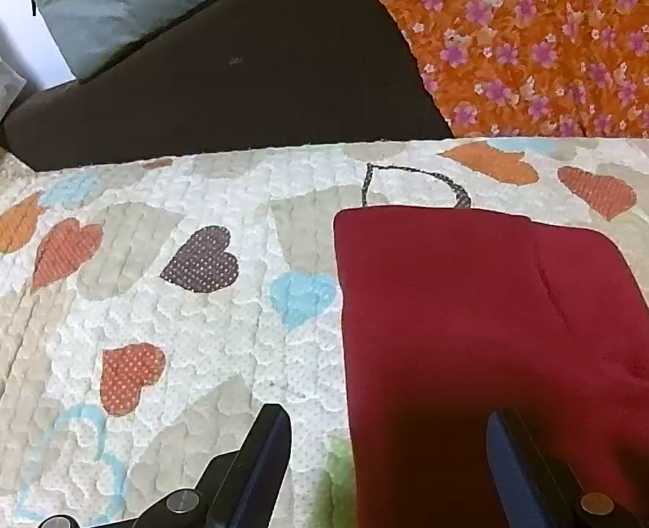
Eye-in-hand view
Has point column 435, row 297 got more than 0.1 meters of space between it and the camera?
yes
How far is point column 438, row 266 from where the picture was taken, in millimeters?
approx. 252 millimeters
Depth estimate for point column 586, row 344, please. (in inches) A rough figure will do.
approx. 8 inches
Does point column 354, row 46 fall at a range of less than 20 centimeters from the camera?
no
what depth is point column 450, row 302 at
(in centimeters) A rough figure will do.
approx. 23 centimeters
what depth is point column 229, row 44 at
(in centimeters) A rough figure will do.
approx. 49 centimeters
